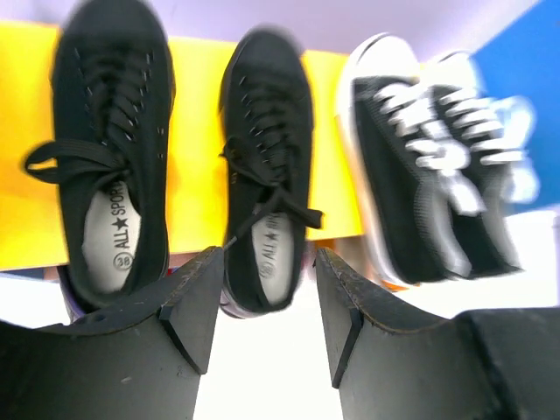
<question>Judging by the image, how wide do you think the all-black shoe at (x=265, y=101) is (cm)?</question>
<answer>6.3 centimeters</answer>
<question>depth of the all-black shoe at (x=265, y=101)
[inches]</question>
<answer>10.9 inches</answer>
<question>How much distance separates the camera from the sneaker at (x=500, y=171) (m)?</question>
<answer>0.308 meters</answer>
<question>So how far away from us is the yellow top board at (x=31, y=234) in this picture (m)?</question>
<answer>0.244 meters</answer>
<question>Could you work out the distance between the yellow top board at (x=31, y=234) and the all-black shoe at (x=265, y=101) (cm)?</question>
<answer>20.0 centimeters</answer>
